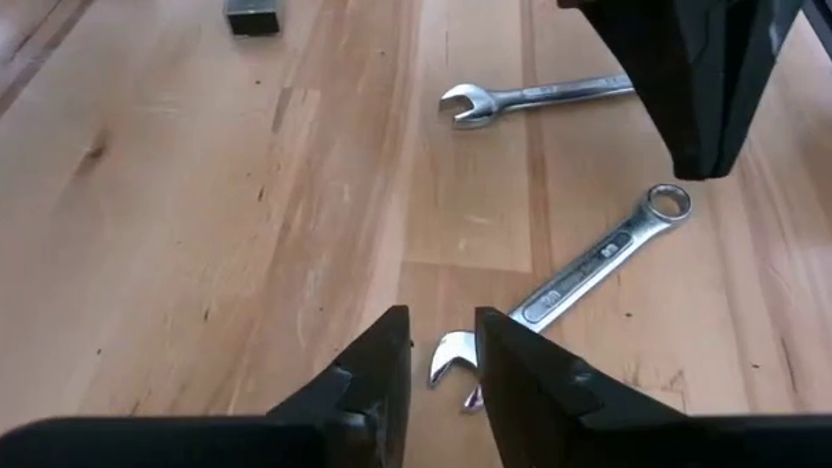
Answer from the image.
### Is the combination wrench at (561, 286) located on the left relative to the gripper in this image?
no

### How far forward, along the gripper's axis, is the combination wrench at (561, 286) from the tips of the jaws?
about 3.6 cm

